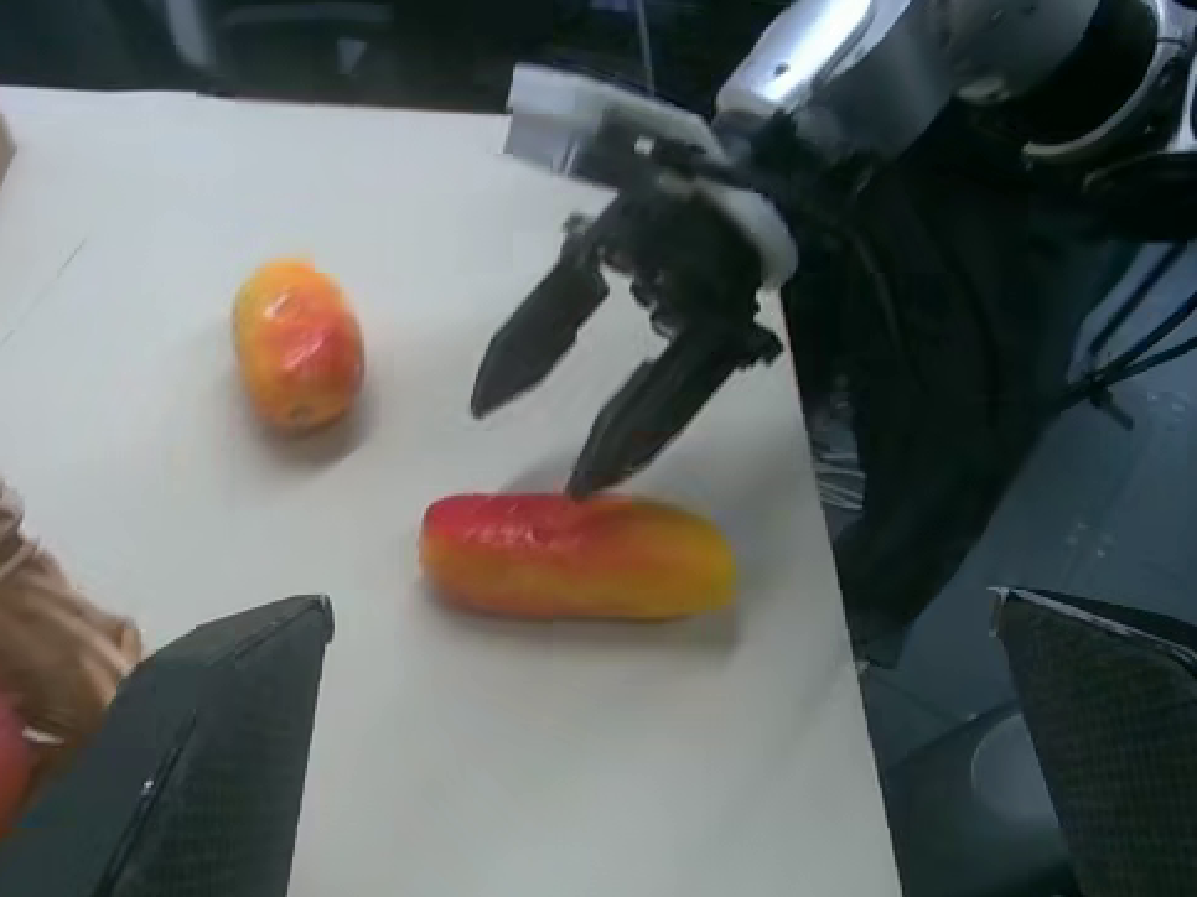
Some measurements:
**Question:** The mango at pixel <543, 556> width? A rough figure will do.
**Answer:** roughly 0.04 metres

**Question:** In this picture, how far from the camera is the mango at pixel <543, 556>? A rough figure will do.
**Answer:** roughly 0.34 metres

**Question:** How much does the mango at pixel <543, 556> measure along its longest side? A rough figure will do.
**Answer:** roughly 0.11 metres

